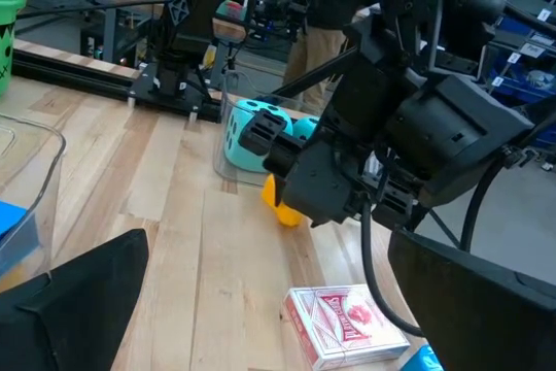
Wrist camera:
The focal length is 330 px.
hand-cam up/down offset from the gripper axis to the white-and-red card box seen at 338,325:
6 inches down
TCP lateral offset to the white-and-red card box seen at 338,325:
3 inches to the right
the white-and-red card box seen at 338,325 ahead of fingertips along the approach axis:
5 inches
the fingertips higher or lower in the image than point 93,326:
higher
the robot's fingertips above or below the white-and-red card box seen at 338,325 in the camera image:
above
